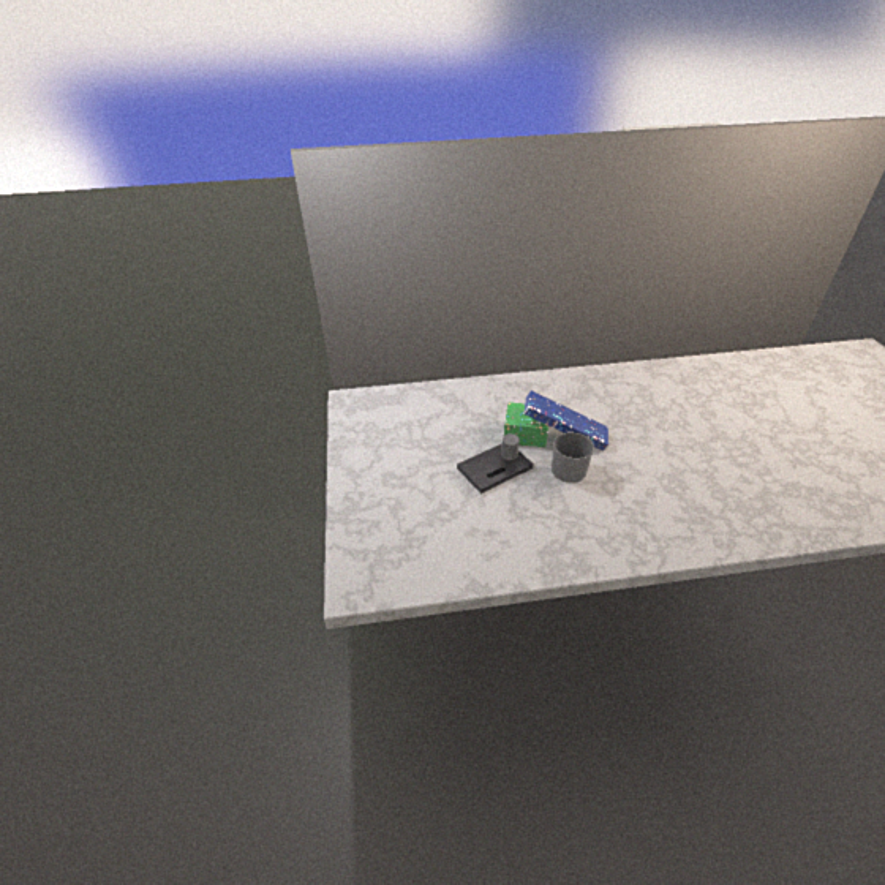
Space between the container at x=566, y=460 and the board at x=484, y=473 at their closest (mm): 33 millimeters
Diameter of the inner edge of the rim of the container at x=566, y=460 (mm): 69 millimeters
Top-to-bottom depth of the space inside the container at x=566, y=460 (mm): 59 millimeters
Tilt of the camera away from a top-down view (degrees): 48 degrees
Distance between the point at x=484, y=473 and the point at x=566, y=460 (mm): 150 millimeters
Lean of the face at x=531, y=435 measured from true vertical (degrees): 2 degrees
